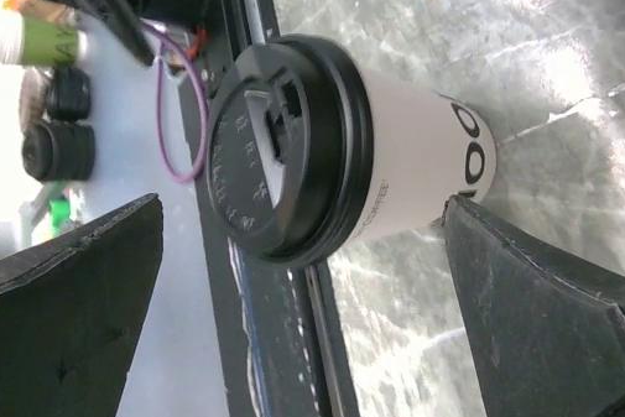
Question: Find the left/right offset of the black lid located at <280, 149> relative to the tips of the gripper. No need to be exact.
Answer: My estimate is 0.01 meters left.

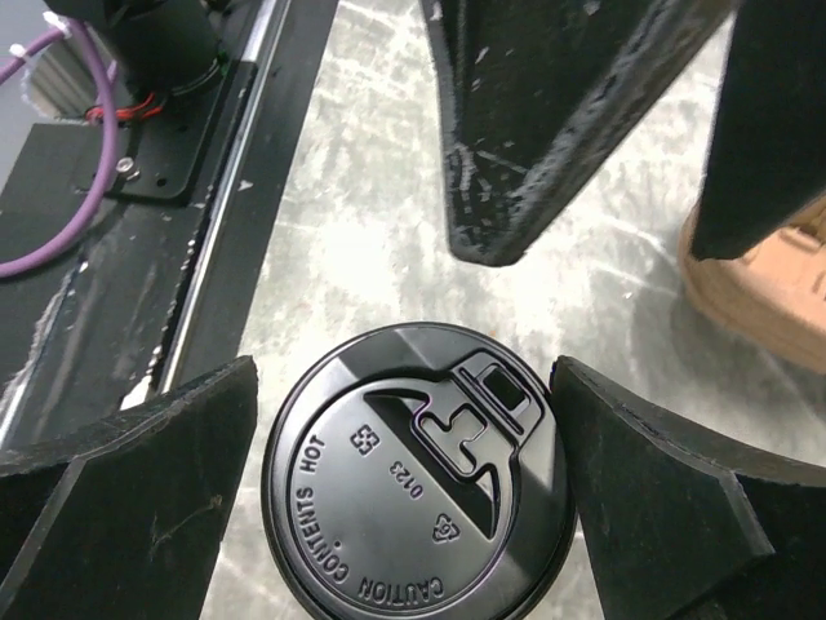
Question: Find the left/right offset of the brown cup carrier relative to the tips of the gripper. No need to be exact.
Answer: My estimate is 0.14 meters right.

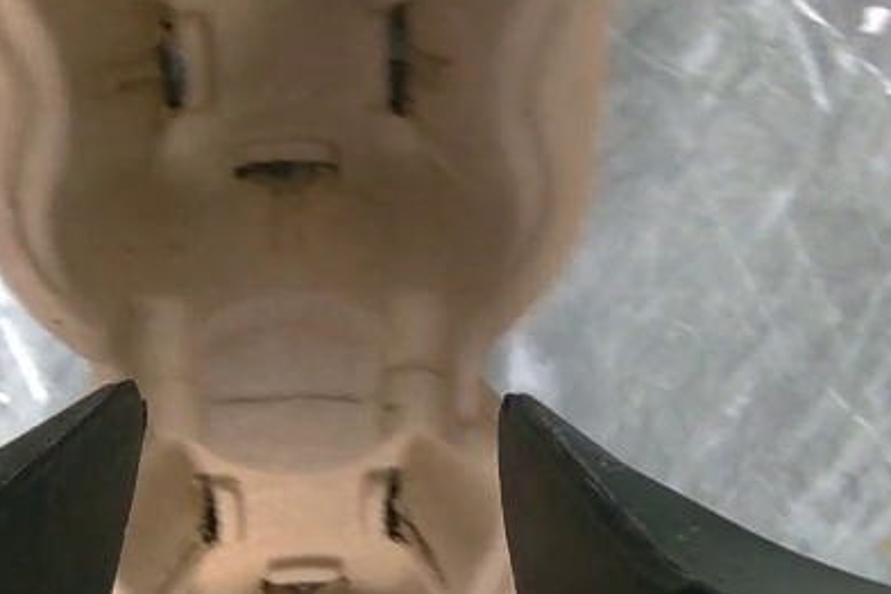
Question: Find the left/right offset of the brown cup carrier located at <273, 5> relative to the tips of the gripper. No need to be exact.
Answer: My estimate is 0.01 meters left.

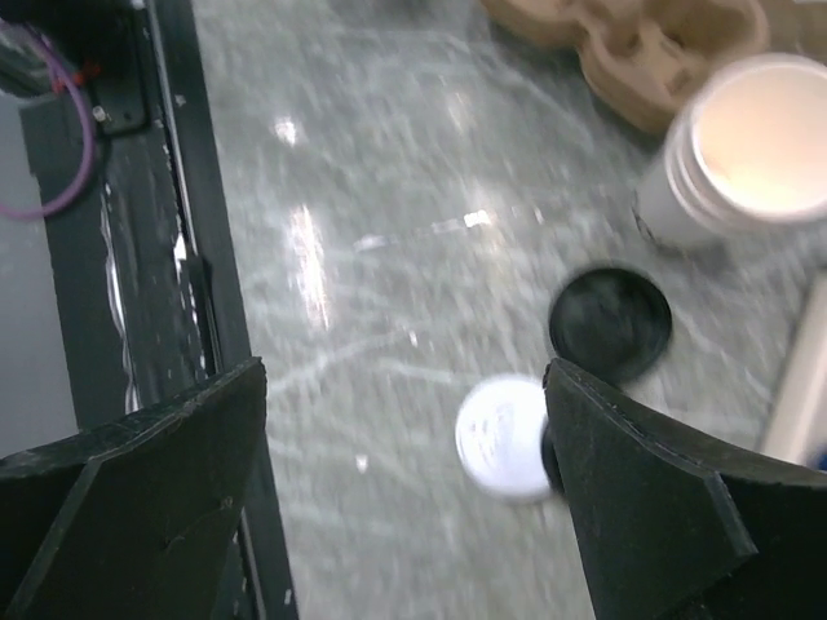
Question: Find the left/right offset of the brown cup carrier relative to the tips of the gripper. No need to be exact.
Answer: My estimate is 0.18 meters right.

